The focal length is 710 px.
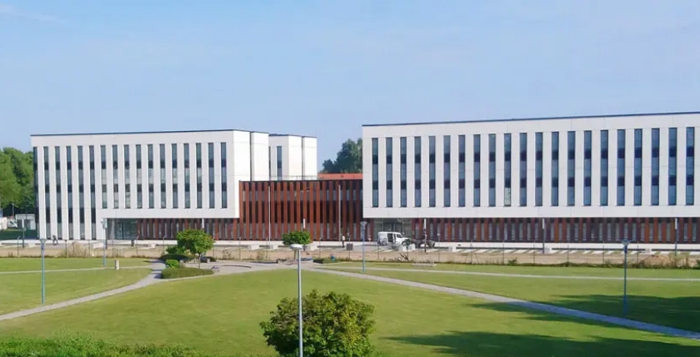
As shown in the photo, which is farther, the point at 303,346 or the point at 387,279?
the point at 387,279

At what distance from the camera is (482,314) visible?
129 ft

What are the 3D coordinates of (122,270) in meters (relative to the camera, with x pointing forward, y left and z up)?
(64.25, 20.68, -8.39)

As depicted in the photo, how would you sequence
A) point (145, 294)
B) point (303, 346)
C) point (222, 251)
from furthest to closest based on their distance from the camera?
point (222, 251)
point (145, 294)
point (303, 346)

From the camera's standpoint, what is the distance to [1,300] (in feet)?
153

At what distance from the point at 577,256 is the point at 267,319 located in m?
39.8

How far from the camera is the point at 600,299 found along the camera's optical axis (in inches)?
1758

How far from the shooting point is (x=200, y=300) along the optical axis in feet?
148

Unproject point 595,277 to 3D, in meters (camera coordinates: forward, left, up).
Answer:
(57.12, -19.87, -8.00)

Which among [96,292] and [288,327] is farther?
[96,292]

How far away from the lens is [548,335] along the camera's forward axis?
109 feet

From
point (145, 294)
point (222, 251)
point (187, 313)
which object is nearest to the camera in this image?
point (187, 313)

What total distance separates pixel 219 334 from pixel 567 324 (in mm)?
17750

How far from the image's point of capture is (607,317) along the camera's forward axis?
3894cm

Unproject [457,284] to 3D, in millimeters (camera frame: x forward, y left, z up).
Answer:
(52719, -8003, -7878)

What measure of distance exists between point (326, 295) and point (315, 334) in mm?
1999

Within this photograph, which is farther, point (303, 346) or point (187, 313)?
point (187, 313)

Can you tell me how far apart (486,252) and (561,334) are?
45744 millimetres

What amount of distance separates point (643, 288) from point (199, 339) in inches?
1291

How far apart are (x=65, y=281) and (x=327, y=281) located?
21.3 m

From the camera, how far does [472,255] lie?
69.9 metres

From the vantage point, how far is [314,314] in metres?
24.5

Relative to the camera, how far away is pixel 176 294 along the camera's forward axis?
1887 inches
